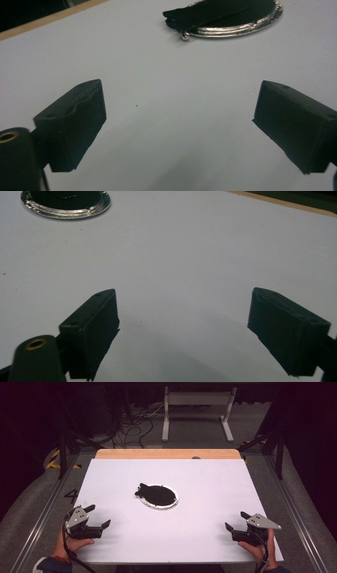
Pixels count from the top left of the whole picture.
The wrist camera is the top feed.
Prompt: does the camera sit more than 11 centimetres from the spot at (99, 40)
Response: Yep.

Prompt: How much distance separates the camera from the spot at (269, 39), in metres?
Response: About 0.240 metres from the camera.

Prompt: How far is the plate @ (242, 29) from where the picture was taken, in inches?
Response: The plate @ (242, 29) sits about 9.9 inches away.

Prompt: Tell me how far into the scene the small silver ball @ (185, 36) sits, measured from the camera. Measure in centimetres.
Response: Its depth is about 25.0 centimetres.

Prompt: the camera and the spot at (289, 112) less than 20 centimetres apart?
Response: Yep.

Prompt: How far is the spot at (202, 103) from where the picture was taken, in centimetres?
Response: About 17.4 centimetres.

